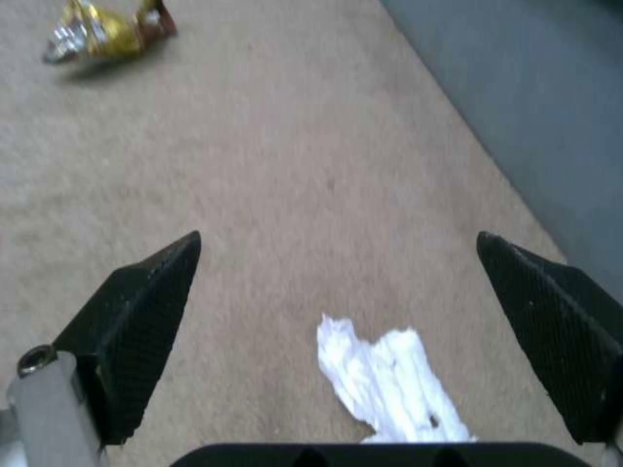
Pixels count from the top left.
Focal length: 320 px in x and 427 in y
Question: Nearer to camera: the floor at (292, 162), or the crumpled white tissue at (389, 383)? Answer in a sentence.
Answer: Of the floor at (292, 162) and the crumpled white tissue at (389, 383), the one in front from the camera's view is the crumpled white tissue.

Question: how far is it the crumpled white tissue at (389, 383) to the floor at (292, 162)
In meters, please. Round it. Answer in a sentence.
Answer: The estimated distance from the floor at (292, 162) to the crumpled white tissue at (389, 383) is 0.21 meters.

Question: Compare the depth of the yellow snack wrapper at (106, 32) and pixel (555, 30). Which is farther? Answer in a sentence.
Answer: Depth comparison of the yellow snack wrapper at (106, 32) and pixel (555, 30): the farther is the yellow snack wrapper at (106, 32).

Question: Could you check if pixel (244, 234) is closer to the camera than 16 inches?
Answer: yes

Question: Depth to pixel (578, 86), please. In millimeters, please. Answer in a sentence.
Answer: From the lens, pixel (578, 86) is about 280 millimeters away.

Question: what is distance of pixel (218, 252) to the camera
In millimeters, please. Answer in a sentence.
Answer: The camera sees pixel (218, 252) at a depth of 294 millimeters.

